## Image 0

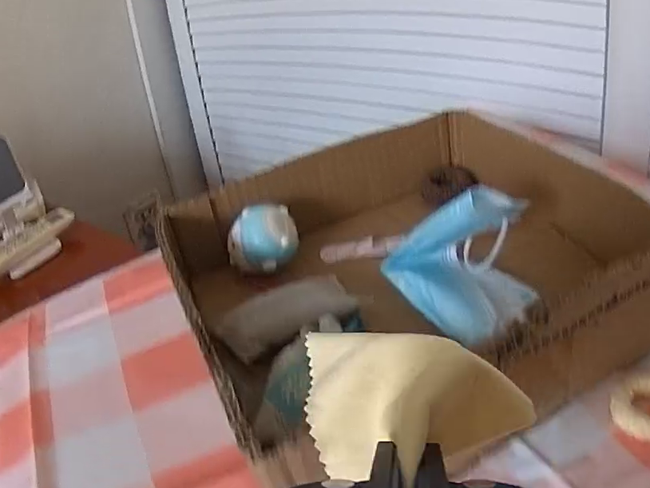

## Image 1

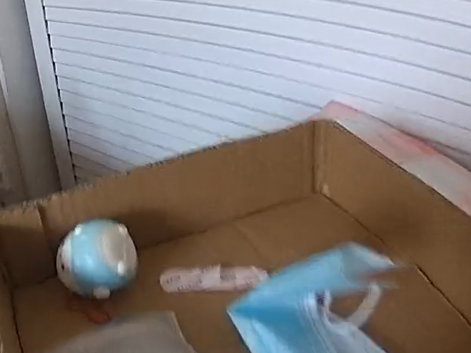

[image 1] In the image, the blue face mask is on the right.
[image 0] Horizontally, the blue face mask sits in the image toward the right.
